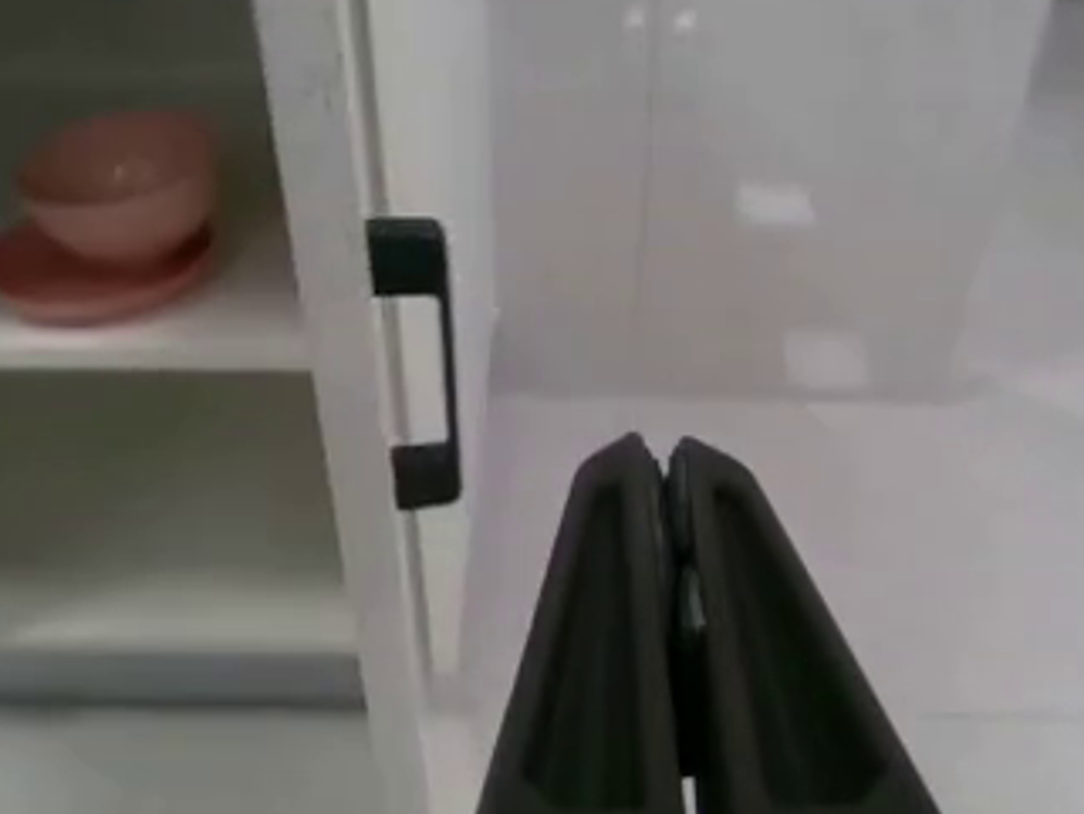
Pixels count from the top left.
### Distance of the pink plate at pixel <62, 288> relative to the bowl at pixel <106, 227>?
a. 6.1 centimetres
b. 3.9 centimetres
a

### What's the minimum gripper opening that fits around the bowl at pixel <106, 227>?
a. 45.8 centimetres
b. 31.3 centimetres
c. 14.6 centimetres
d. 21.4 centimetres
c

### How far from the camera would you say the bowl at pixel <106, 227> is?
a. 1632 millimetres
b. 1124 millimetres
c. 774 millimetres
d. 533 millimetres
c

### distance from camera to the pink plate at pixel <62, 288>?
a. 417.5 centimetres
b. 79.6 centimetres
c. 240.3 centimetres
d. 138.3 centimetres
b

